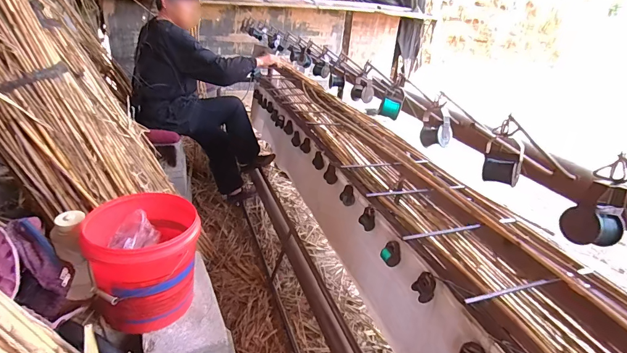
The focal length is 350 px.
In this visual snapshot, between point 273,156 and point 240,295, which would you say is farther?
point 273,156

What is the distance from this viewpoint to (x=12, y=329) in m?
0.44

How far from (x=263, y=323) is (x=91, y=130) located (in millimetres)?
1070

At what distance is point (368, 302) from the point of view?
1264 mm

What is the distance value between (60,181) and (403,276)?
3.480 ft

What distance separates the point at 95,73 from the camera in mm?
1423

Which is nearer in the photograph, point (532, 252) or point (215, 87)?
point (532, 252)

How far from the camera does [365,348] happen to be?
155.0 centimetres

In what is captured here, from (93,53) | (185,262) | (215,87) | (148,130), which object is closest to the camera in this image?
(185,262)

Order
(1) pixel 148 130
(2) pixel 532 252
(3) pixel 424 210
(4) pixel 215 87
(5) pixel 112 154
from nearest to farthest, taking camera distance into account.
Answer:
(2) pixel 532 252 → (5) pixel 112 154 → (3) pixel 424 210 → (1) pixel 148 130 → (4) pixel 215 87

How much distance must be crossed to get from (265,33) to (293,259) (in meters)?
1.30

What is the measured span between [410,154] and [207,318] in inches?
32.64

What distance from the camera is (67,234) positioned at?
2.754ft

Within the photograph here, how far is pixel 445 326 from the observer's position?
2.942 ft

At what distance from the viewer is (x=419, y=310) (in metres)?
0.97

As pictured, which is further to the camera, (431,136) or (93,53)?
(93,53)

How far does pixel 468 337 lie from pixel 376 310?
1.335 feet

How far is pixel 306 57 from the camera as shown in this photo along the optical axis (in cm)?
134.6

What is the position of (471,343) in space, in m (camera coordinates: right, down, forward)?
(0.346, 0.366, 0.801)

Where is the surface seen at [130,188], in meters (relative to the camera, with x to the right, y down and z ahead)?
(-0.665, 0.042, 1.226)

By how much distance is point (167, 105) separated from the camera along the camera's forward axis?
5.905ft

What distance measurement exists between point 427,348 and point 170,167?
1.50 meters

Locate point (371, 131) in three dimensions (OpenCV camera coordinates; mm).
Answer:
(213, -170, 1310)
